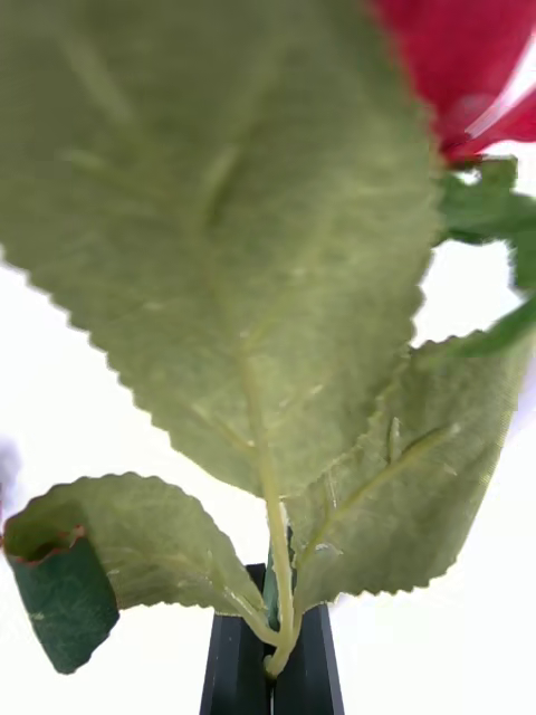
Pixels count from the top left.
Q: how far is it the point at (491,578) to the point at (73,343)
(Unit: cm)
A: Around 24.4 cm.
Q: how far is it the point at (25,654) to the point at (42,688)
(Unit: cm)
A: Around 3.2 cm.
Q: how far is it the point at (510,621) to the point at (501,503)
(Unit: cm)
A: Around 7.7 cm.
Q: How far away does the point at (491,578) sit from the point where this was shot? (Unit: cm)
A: Depth: 23.1 cm.
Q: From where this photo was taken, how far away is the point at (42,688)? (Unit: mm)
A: 278 mm or so.
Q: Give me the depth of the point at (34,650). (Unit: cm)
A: Somewhere near 26.6 cm.
